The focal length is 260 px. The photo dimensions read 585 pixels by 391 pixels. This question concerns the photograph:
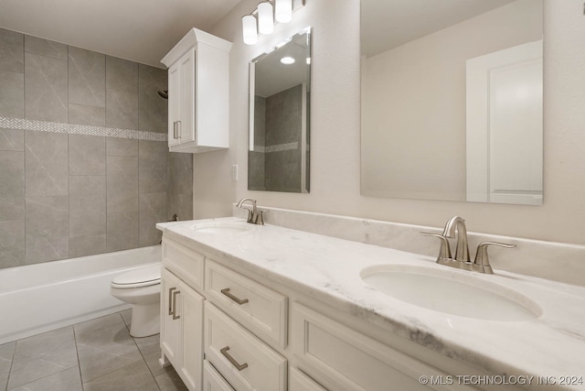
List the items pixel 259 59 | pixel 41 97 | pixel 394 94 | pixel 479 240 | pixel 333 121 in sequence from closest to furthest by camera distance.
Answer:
pixel 479 240
pixel 394 94
pixel 333 121
pixel 259 59
pixel 41 97

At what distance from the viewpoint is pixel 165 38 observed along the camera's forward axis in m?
2.46

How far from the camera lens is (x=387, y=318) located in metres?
0.50

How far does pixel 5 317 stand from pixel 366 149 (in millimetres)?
2783

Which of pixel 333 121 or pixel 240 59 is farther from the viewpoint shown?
pixel 240 59

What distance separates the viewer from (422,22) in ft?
3.35

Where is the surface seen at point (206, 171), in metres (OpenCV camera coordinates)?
(-0.79, -0.22, 2.41)

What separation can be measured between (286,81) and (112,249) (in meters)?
2.63

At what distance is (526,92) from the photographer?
79cm

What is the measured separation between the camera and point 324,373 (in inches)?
25.1

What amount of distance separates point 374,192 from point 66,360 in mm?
2234

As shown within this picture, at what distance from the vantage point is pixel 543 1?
77 cm

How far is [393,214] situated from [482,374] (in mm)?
726

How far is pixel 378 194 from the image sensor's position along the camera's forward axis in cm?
114

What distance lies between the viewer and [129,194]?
2984mm

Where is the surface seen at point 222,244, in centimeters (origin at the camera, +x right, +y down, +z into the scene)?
(-28, 19, 106)

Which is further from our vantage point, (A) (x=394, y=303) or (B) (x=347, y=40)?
(B) (x=347, y=40)

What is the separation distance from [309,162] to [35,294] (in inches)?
94.2

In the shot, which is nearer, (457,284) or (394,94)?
(457,284)

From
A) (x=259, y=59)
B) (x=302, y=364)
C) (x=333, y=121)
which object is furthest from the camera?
(x=259, y=59)

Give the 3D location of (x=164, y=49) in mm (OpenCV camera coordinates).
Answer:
(-1302, -1484, 2699)

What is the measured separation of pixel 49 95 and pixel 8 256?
1.51 metres

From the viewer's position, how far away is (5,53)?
2.29 metres
